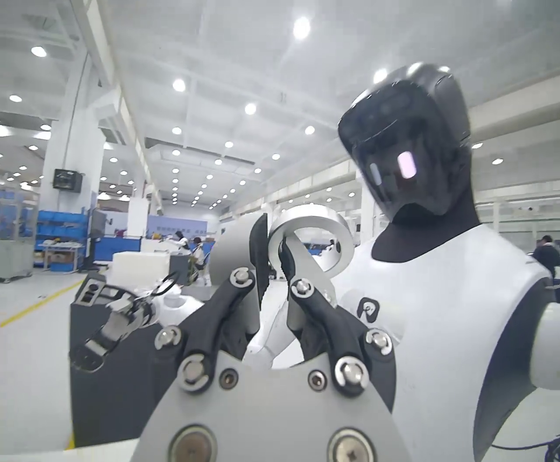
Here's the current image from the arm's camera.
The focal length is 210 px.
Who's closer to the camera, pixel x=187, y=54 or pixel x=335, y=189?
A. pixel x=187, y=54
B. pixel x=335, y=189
A
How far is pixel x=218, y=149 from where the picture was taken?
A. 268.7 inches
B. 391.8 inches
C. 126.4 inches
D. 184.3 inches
A
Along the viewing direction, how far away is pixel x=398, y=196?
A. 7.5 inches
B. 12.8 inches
B
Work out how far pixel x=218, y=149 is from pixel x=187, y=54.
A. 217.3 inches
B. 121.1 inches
B
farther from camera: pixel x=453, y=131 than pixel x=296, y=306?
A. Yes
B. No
A
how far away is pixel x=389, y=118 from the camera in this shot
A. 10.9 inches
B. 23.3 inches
A
